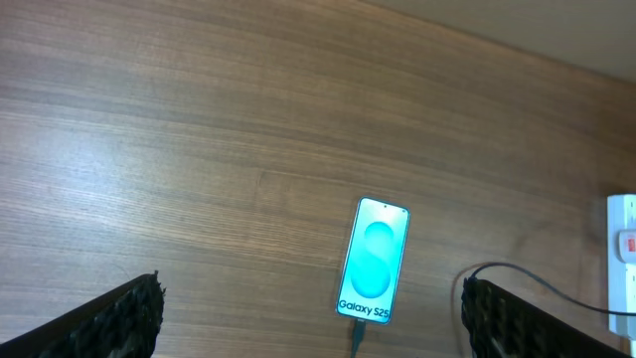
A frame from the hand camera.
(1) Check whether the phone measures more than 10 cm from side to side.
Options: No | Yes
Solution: No
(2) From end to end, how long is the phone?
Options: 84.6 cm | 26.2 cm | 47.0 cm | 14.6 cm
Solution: 14.6 cm
